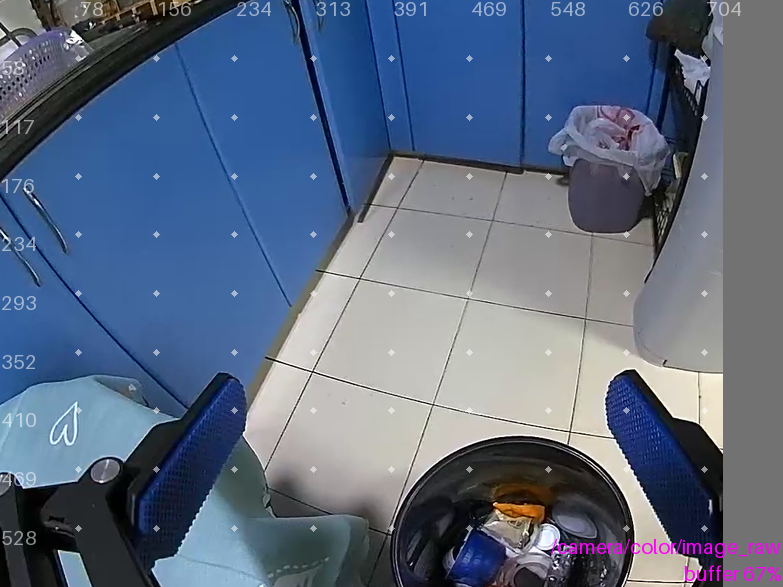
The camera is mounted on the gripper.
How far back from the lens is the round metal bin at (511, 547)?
48.6 centimeters
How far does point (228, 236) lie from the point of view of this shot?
83.6 centimeters
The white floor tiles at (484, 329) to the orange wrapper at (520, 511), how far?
55.4 centimeters
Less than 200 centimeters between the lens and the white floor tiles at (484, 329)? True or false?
True
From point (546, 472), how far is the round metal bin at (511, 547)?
14.4 centimeters
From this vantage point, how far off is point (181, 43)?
59.7 centimeters
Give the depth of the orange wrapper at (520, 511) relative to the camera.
49.4 centimeters
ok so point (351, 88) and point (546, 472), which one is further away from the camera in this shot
Point (351, 88)
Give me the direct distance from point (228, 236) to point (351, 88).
57.9 centimeters
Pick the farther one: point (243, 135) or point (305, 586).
Point (243, 135)
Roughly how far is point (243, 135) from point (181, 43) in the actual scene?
23.9 centimeters
